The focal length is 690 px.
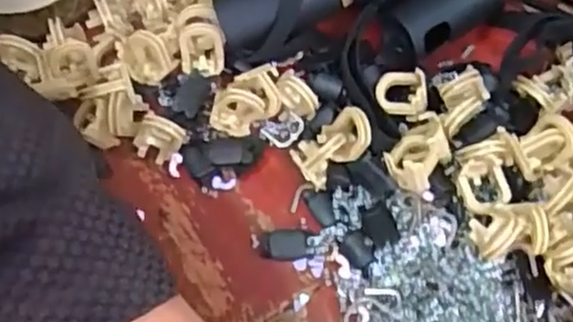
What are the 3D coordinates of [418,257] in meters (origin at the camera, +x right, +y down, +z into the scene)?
(0.058, 0.043, 0.303)

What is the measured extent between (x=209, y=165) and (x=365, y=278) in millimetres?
91

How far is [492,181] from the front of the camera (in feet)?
1.057

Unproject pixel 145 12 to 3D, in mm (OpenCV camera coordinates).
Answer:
(-76, -80, 378)

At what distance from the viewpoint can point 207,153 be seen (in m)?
0.336

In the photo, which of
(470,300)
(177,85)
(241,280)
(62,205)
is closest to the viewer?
(62,205)

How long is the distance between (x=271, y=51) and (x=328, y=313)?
0.133 m

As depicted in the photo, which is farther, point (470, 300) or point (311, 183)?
point (311, 183)

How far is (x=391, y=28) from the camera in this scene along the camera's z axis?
1.176 ft

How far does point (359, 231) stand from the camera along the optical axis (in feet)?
1.026

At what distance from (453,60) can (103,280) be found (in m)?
0.224

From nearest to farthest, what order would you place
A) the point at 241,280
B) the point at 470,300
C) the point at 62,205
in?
the point at 62,205
the point at 470,300
the point at 241,280

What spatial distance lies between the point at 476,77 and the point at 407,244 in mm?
87

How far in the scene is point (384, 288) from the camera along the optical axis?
0.991 ft

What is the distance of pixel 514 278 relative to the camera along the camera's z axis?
296mm

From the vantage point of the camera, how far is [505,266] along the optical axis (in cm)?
29.8

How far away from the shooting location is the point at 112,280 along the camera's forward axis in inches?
8.41

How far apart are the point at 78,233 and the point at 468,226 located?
0.170m

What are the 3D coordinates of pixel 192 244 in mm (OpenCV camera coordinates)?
(-43, 38, 323)

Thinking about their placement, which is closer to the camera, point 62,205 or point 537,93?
point 62,205

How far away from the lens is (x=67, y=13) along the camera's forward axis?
14.25 inches

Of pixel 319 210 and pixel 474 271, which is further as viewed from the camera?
pixel 319 210

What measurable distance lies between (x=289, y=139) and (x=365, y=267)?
7.5 centimetres
